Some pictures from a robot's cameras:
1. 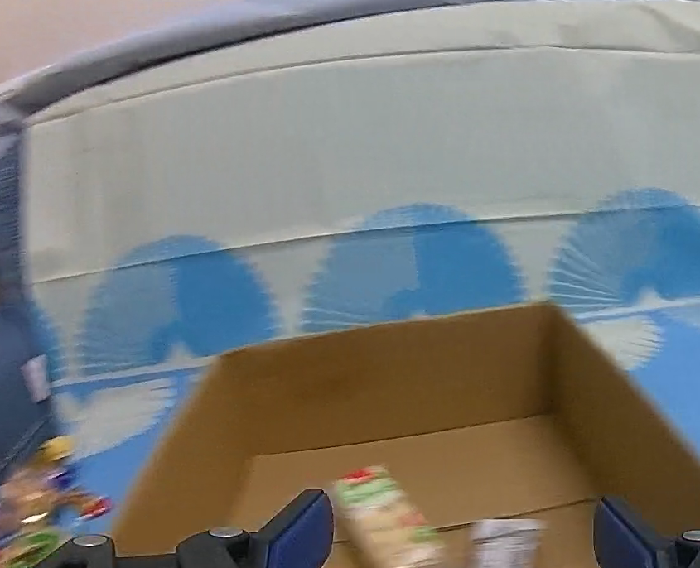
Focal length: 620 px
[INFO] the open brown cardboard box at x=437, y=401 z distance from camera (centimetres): 50
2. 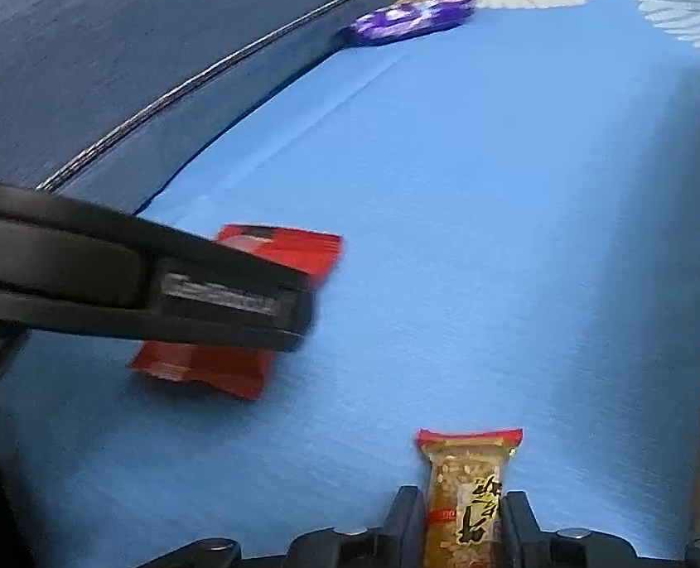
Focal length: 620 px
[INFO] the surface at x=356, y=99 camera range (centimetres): 37
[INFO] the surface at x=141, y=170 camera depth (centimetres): 31
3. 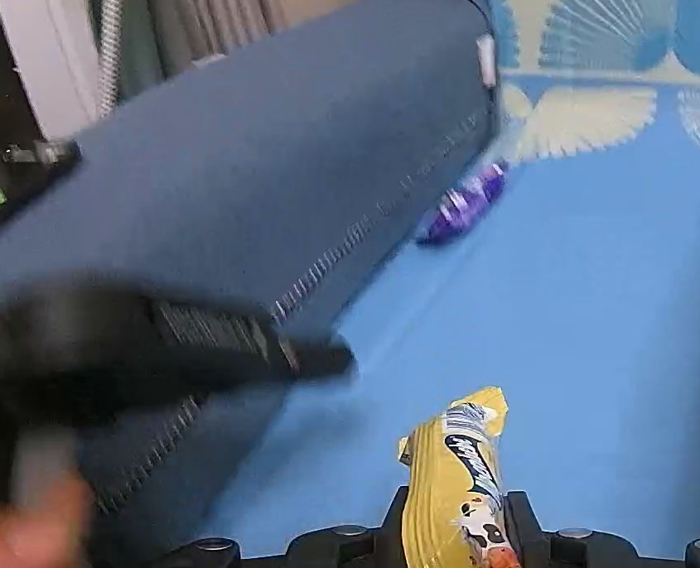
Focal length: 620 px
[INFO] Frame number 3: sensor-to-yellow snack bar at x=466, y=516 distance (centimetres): 10
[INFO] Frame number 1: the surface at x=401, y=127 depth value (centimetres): 74
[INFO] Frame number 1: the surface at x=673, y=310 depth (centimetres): 71
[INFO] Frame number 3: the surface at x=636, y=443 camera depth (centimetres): 25
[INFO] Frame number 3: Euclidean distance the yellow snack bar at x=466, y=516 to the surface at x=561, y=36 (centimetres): 61
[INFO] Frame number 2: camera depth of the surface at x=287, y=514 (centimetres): 17
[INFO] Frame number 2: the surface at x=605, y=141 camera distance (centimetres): 31
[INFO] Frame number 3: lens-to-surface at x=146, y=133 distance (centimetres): 33
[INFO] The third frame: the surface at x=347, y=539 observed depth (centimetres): 9
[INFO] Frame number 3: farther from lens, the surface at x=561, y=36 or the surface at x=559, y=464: surface at x=561, y=36
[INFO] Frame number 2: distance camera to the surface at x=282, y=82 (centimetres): 41
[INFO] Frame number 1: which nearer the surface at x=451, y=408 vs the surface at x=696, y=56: surface at x=451, y=408
